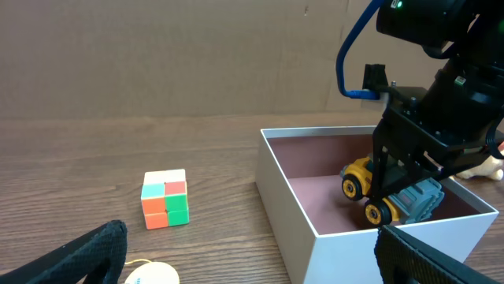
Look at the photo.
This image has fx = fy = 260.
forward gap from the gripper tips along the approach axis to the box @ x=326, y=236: 8.0 cm.
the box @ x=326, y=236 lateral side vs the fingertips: Right.
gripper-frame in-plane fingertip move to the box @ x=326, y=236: 5.9 cm to the right, 8.4 cm down.
